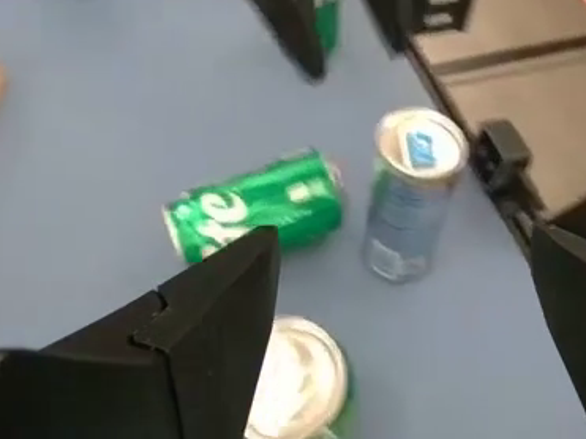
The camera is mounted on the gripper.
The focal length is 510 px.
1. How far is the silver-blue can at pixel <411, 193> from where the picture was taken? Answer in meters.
0.306m
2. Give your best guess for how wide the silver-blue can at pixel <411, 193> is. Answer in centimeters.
4.9cm
